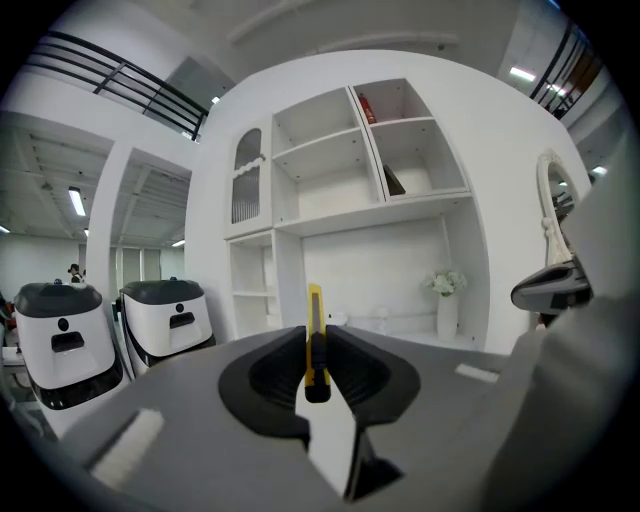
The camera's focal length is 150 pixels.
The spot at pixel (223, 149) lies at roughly 117.3 cm from the camera.
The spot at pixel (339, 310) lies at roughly 70.7 cm from the camera.
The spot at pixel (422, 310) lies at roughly 56.6 cm from the camera.
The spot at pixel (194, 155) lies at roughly 145.7 cm from the camera.
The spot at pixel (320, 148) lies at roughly 56.1 cm from the camera.
